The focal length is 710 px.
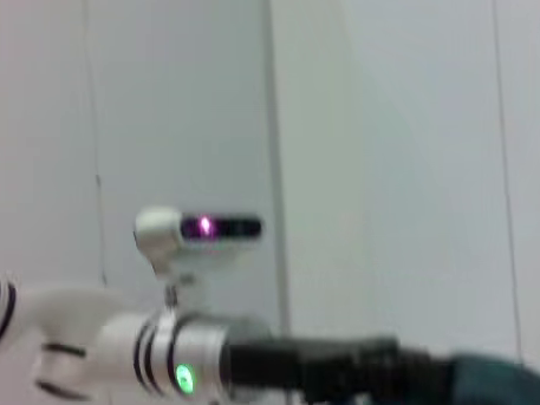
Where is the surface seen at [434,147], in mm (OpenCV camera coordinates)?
(202, -68, 871)

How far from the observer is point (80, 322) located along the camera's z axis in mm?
542

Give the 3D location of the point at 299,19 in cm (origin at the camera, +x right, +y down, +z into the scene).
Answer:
(5.2, -32.4, 126.2)

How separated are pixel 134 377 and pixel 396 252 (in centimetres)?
54.3

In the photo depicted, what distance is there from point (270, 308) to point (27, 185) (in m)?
0.505

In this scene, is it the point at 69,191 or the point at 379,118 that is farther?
the point at 69,191

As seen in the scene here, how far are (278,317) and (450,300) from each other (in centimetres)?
59.5

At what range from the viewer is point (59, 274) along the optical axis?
132.9 cm

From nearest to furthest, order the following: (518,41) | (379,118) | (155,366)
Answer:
(155,366)
(518,41)
(379,118)

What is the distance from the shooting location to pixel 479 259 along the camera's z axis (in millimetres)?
799

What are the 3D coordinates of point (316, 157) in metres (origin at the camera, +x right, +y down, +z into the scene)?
(0.079, -0.078, 1.228)

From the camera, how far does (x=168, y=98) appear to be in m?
1.375

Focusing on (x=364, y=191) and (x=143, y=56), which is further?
(x=143, y=56)

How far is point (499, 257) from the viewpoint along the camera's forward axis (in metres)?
0.765

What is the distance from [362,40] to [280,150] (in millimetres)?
406

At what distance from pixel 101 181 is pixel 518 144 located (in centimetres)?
84.1

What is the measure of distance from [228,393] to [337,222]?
0.709 metres

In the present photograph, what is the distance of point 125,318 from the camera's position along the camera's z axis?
53.5 centimetres

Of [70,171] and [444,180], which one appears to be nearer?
[444,180]

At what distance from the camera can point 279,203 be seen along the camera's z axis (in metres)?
1.418

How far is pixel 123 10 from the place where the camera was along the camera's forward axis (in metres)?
1.364

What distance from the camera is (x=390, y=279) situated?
0.999 meters

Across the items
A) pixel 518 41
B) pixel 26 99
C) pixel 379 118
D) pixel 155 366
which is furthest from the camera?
pixel 26 99
